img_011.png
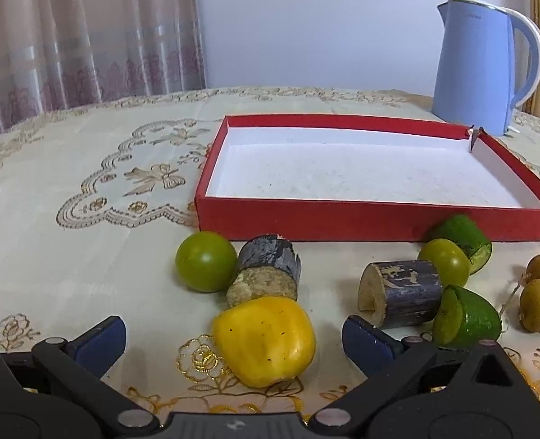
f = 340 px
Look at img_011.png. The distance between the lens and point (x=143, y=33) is 1057 millimetres.
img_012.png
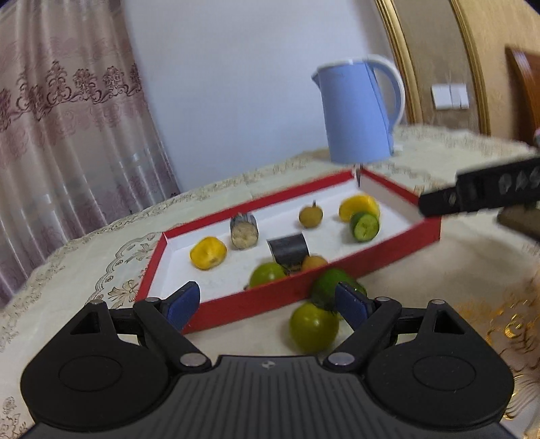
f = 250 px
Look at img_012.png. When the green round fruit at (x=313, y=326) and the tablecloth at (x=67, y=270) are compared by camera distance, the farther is the tablecloth.
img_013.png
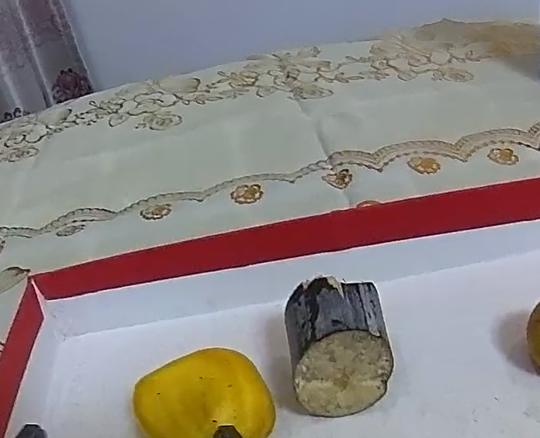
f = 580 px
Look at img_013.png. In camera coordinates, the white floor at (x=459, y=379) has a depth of 198 millimetres.
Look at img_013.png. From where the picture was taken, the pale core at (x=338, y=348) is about 179 millimetres away.
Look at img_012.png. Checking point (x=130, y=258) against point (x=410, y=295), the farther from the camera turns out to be point (x=130, y=258).
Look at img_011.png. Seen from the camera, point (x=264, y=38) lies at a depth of 1189 millimetres.
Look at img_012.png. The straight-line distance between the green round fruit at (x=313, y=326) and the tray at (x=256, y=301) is 62 millimetres.
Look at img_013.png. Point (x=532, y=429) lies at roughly 176 millimetres from the camera.
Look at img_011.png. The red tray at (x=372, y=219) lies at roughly 216 millimetres from the camera.
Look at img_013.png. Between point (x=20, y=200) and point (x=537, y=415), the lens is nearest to point (x=537, y=415).
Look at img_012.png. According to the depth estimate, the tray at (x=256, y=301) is 200 millimetres from the camera.
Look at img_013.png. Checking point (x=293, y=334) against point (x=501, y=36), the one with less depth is point (x=293, y=334).
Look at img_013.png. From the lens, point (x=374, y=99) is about 428 millimetres away.
